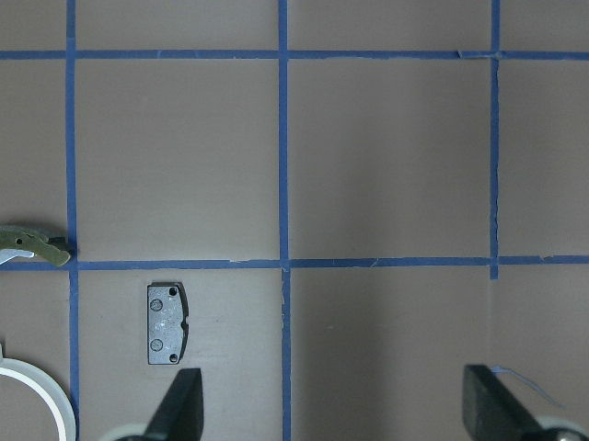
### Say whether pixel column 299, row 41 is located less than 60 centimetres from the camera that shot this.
Yes.

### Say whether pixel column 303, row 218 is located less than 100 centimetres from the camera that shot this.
Yes.

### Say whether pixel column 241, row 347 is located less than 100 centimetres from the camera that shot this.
Yes.

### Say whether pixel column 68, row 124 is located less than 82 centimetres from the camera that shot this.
Yes.

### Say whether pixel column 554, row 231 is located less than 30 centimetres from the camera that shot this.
No.

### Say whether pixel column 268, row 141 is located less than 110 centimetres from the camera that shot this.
Yes.

